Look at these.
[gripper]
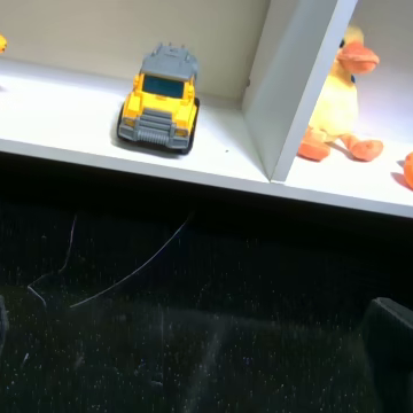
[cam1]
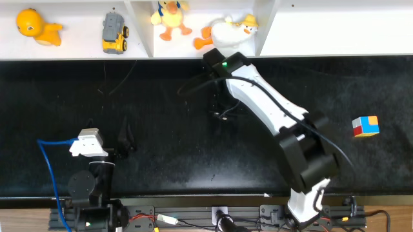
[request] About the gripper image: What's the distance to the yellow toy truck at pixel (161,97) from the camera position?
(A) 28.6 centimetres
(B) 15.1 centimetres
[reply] (A) 28.6 centimetres
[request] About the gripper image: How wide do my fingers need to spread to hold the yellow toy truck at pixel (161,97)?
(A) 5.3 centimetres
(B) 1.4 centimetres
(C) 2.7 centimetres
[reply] (A) 5.3 centimetres
